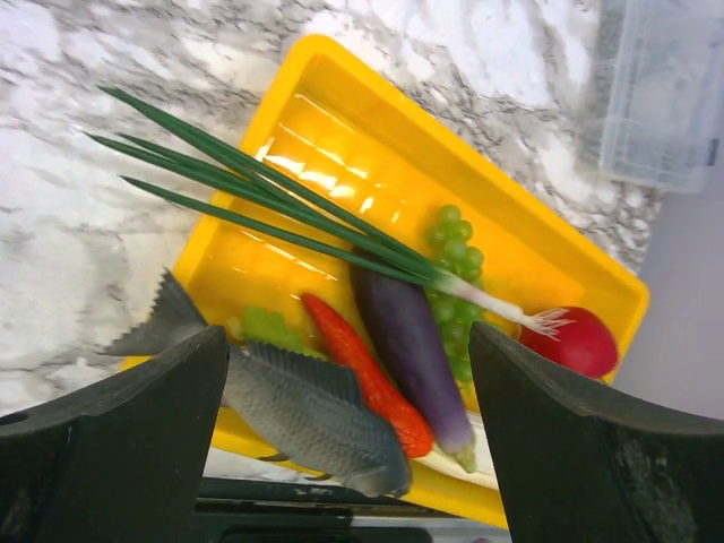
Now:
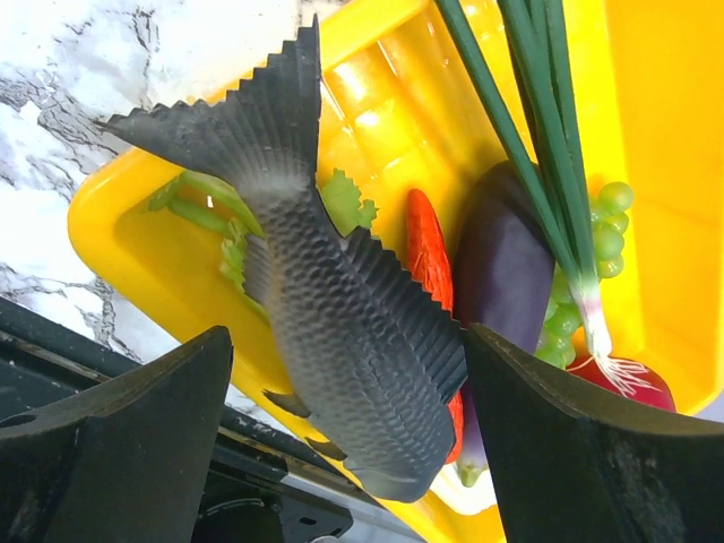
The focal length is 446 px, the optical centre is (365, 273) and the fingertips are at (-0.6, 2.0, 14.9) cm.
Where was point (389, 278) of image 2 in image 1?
[277, 357]
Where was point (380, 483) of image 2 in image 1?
[363, 482]
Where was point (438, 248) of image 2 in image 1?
[333, 319]
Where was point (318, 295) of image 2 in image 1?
[247, 386]
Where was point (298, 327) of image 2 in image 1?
[248, 408]
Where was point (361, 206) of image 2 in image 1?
[270, 318]
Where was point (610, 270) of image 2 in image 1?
[475, 261]
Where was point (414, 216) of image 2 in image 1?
[310, 309]
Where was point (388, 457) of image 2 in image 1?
[348, 460]
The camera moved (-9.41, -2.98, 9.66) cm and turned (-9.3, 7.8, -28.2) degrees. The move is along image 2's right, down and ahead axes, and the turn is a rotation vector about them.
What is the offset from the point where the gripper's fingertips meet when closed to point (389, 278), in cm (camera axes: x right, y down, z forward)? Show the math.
Same point in image 1: (277, 357)
Lens distortion: small
Without the rotation = (277, 357) rotated by (9.3, -7.8, 28.2) degrees = (202, 220)
Shift in x = 202 − 389 = -187 px
Pixels from centre = 202 − 365 = -163 px
Depth = (focal length × move right − pixels from centre × move ahead) ÷ shift = (446 × (-9.41) − (-163) × 9.66) ÷ (-187) = (-4196.86 − (-1574.58)) ÷ (-187) = -2622.28 ÷ (-187) = 14.0 cm
Right of the camera = (x − centre x) × depth ÷ focal length = (389 − 365) × 14.0 ÷ 446 = 0.8 cm
Down from the camera = (y − centre y) × depth ÷ focal length = (278 − 273) × 14.0 ÷ 446 = 0.2 cm
Offset = (right, down, depth) − fingertips = (0.8, 0.2, 14.0) − (-0.6, 2.0, 14.9) = (1.4, -1.8, -0.9) cm
Between the fingers? maybe
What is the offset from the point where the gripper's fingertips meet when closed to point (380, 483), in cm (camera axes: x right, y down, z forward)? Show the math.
Same point in image 1: (363, 482)
Lens distortion: small
Without the rotation = (363, 482) rotated by (9.3, -7.8, 28.2) degrees = (227, 367)
Shift in x = 227 − 380 = -153 px
Pixels from centre = 227 − 365 = -138 px
Depth = (focal length × move right − pixels from centre × move ahead) ÷ shift = (446 × (-9.41) − (-138) × 9.66) ÷ (-153) = (-4196.86 − (-1333.08)) ÷ (-153) = -2863.78 ÷ (-153) = 18.7 cm
Right of the camera = (x − centre x) × depth ÷ focal length = (380 − 365) × 18.7 ÷ 446 = 0.6 cm
Down from the camera = (y − centre y) × depth ÷ focal length = (483 − 273) × 18.7 ÷ 446 = 8.8 cm
Offset = (right, down, depth) − fingertips = (0.6, 8.8, 18.7) − (-0.6, 2.0, 14.9) = (1.2, 6.8, 3.8) cm
Between the fingers? no
